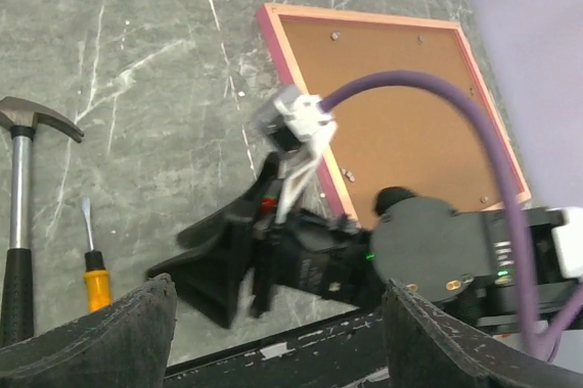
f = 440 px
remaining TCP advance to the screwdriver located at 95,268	11.1 centimeters
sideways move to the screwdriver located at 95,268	Left by 15.1 centimeters
